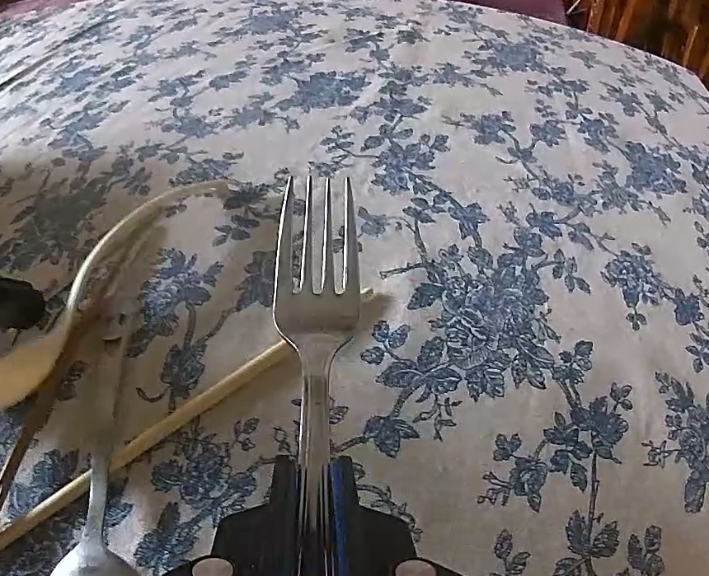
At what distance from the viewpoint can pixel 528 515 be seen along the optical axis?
0.150 m

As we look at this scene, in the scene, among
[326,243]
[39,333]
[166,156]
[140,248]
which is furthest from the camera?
[166,156]

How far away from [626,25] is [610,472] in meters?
0.611

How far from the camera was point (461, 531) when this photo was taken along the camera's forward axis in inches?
5.79

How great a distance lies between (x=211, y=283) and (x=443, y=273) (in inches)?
3.99

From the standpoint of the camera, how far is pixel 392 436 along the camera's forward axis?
16.9 cm

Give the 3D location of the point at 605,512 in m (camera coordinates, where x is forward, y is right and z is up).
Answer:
(0.150, 0.090, -0.075)

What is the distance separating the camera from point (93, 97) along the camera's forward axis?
35.1 centimetres

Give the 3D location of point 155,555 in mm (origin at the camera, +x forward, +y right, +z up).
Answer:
(137, -63, -85)

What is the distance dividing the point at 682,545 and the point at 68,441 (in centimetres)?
23.3

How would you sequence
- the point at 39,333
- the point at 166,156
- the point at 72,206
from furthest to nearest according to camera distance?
the point at 166,156 → the point at 72,206 → the point at 39,333

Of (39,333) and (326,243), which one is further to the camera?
(39,333)

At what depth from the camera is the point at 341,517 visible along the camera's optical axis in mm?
94

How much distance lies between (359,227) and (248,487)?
0.132 m

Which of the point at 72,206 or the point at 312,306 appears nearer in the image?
the point at 312,306

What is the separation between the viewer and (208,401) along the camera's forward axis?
174 millimetres

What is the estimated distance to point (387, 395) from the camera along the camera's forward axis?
180mm

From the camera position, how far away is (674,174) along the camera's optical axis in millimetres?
296

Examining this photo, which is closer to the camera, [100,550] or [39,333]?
[100,550]

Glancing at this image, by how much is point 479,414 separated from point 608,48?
483mm

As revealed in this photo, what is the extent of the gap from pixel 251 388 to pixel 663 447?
16.3cm

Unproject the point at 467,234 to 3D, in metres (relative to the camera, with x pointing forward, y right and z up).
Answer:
(0.239, 0.054, 0.026)

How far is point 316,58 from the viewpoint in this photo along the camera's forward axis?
0.378 metres
